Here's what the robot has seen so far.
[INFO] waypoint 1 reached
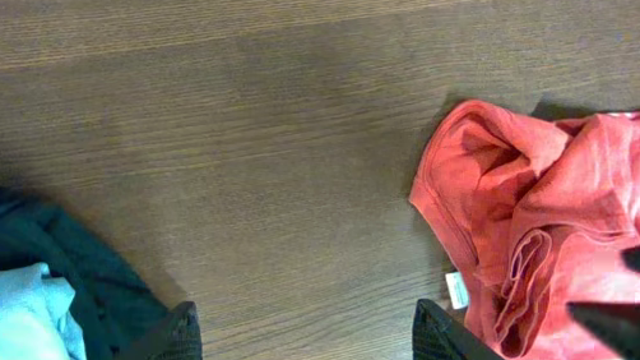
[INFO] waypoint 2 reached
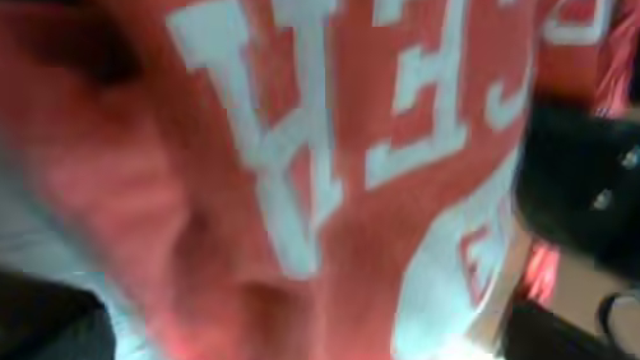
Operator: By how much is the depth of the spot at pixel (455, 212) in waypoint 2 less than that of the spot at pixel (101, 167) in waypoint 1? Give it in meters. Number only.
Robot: 0.209
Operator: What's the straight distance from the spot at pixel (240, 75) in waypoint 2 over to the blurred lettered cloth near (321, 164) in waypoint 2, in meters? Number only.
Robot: 0.028
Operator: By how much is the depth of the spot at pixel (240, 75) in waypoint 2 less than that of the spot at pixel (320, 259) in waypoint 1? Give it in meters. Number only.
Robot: 0.297
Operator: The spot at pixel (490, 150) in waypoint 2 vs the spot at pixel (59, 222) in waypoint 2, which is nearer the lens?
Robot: spot at pixel (59, 222) in waypoint 2
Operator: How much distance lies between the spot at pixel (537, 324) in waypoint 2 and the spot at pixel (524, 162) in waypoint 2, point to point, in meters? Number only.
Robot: 0.124
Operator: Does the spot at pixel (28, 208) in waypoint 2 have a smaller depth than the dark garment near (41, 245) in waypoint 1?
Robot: yep
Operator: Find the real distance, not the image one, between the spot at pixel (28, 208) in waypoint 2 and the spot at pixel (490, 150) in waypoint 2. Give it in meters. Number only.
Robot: 0.115
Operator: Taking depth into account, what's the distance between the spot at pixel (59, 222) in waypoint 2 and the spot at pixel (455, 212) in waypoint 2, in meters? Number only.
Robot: 0.101
